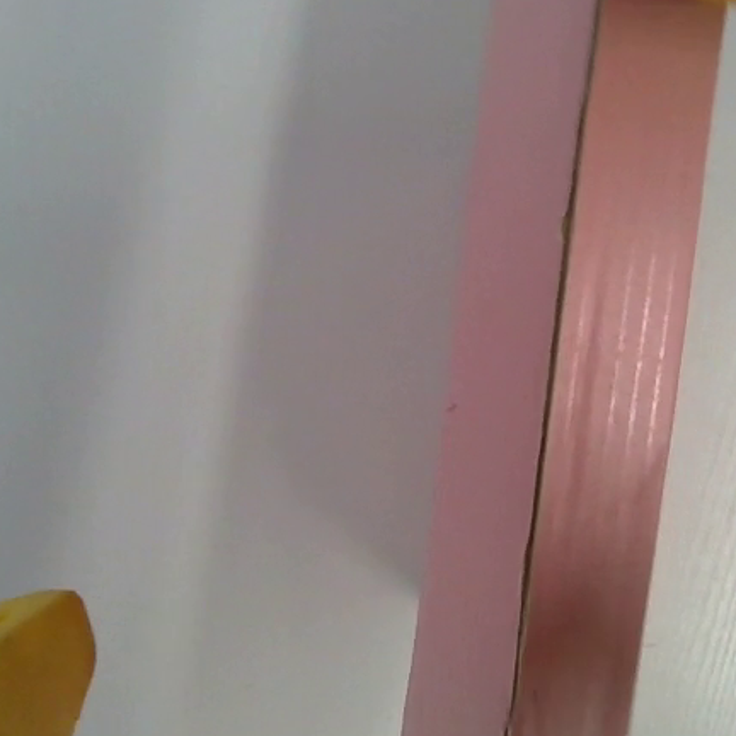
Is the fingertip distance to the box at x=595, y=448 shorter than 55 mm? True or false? True.
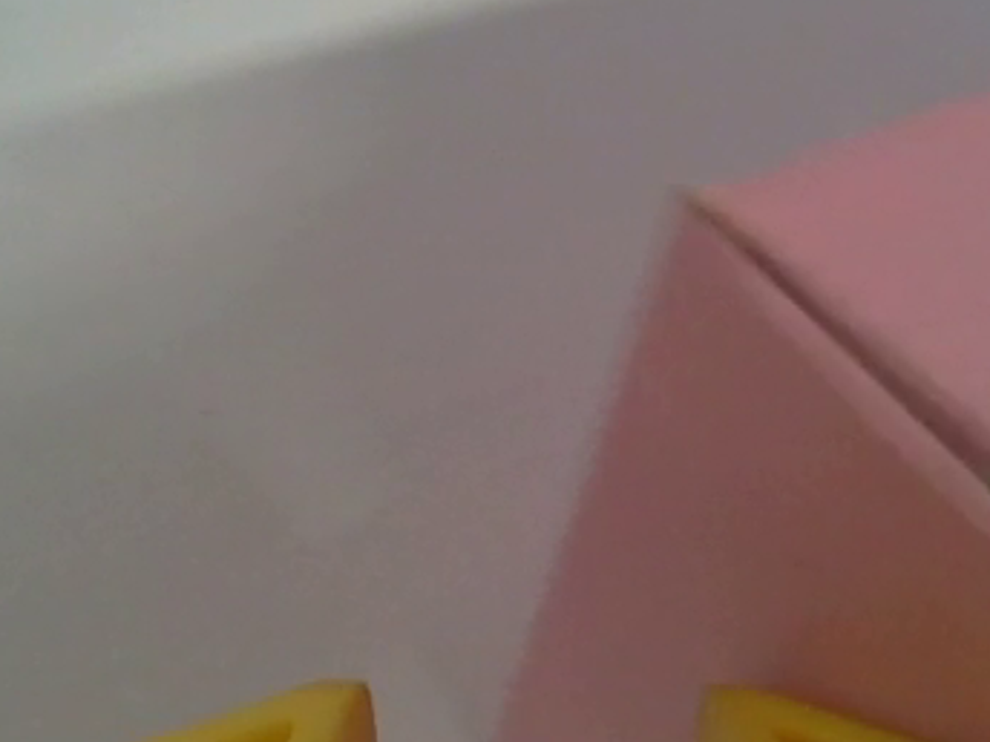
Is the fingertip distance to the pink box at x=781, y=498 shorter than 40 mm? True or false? True.
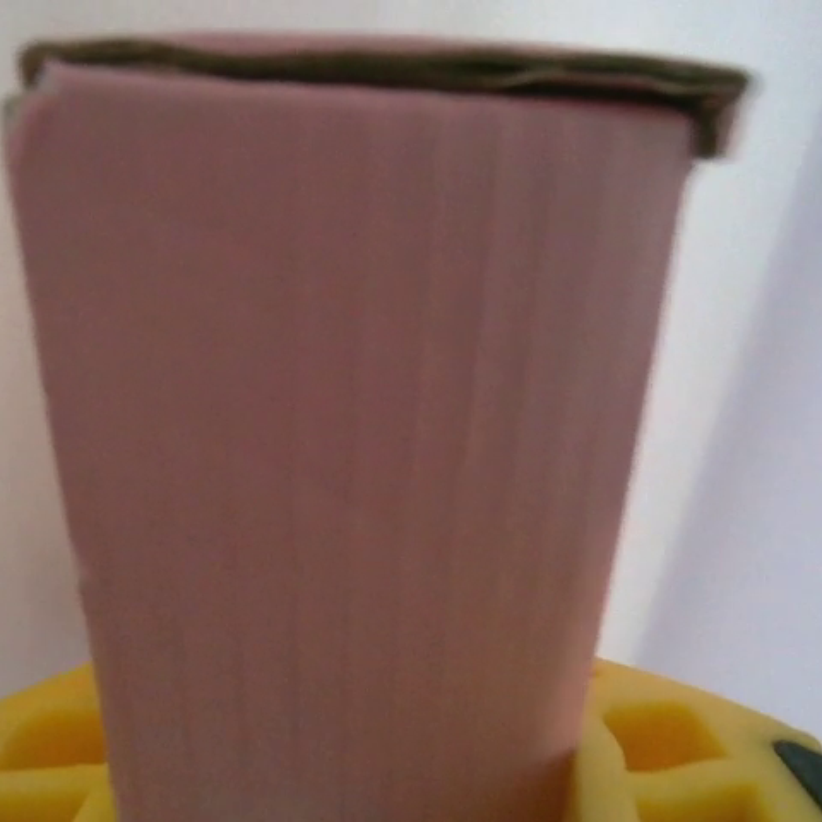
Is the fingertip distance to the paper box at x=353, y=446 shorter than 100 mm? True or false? True.
